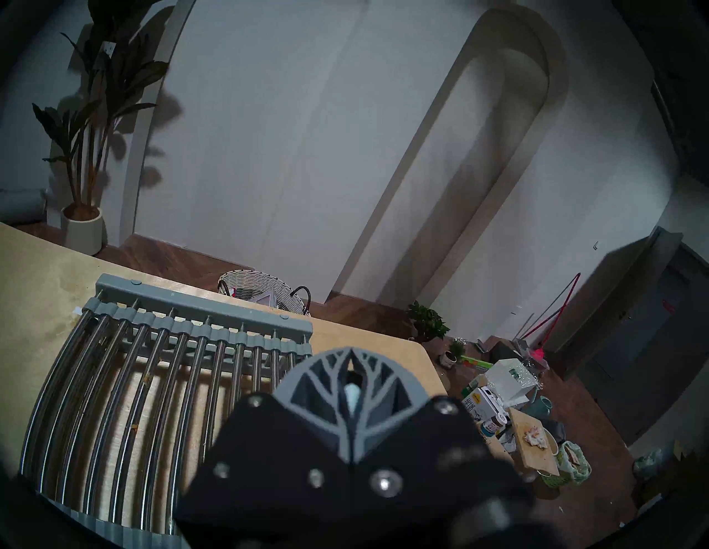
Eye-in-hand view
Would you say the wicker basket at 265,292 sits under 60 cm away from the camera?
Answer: no
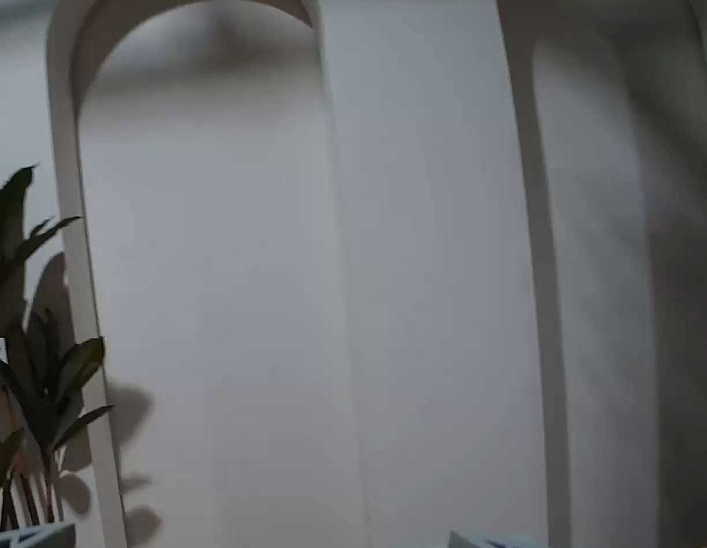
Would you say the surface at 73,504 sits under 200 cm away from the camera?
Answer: yes
